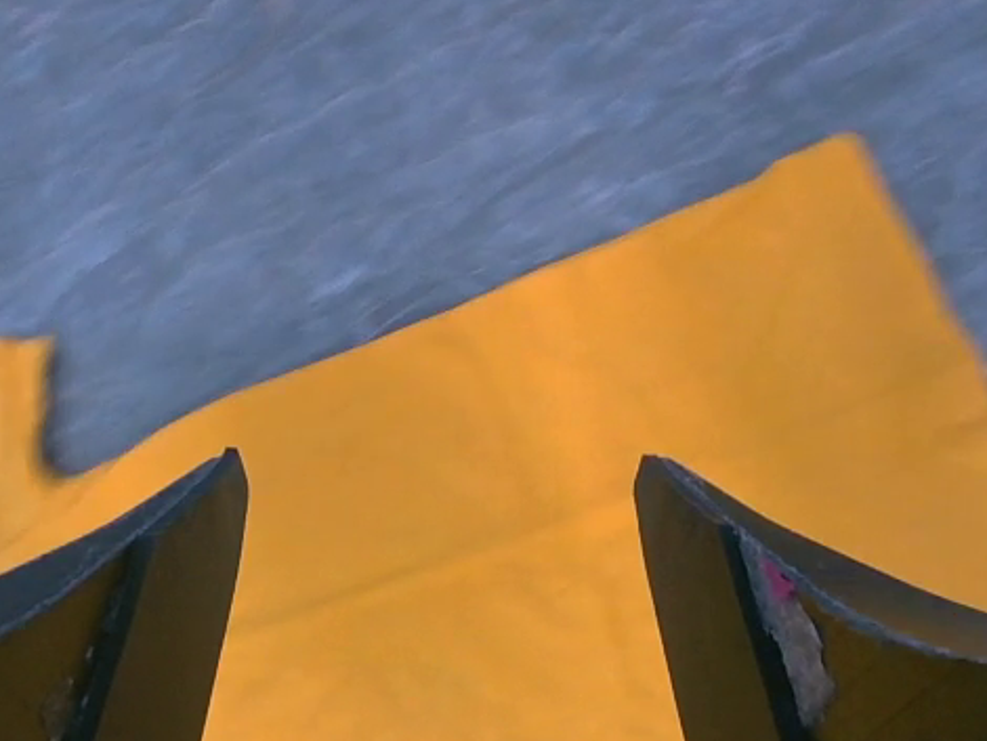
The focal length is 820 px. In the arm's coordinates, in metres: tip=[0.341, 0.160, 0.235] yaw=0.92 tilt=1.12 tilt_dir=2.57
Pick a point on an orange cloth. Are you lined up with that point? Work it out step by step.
Orange cloth: pixel (442, 691)
Where the gripper would land if lowered vertically: (532, 530)
Offset right in the picture ≈ -0.041 m
Offset up in the picture ≈ -0.067 m
Picture right, in the arm's axes = (cos(yaw), sin(yaw)) = (cos(0.92), sin(0.92)) = (0.606, 0.796)
Picture up, in the arm's axes = (-sin(yaw), cos(yaw)) = (-0.796, 0.606)
Move = offset right × picture right + offset up × picture up = -0.041 × (0.606, 0.796) + (-0.067) × (-0.796, 0.606) = (0.028, -0.073) m
New position = tip + move = (0.341, 0.160) + (0.028, -0.073) = (0.369, 0.087) m
Distance to move = √(0.028² + (-0.073)²) = 0.078 m
Lined up (within 0.02 m)? 0.078 ≥ 0.02, so no
